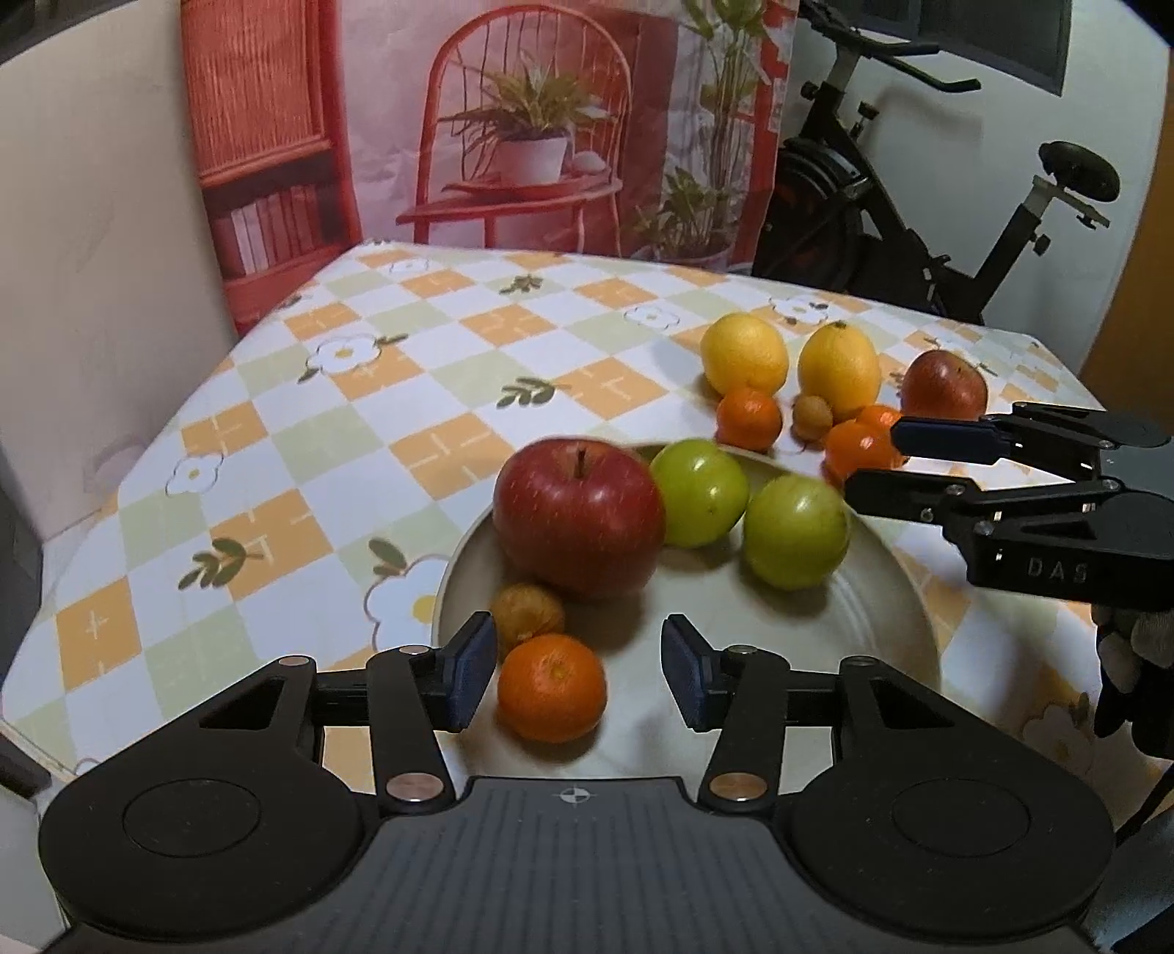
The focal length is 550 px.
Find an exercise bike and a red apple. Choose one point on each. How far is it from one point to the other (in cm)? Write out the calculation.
Exercise bike: at (813, 243), depth: about 122.8 cm
Red apple: at (577, 505), depth: about 18.2 cm
Difference across the image: about 89.2 cm
Depth difference = 122.8 - 18.2 = 104.6 cm
Total distance = sqrt(difference across the image^2 + depth difference^2) = sqrt(89.2^2 + 104.6^2) = 137.5 cm
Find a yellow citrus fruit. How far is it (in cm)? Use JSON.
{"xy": [743, 352], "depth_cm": 30.4}
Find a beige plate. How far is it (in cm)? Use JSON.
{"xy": [870, 607], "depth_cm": 21.5}
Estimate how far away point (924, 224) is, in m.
1.171
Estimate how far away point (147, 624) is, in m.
0.193
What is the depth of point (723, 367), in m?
0.310
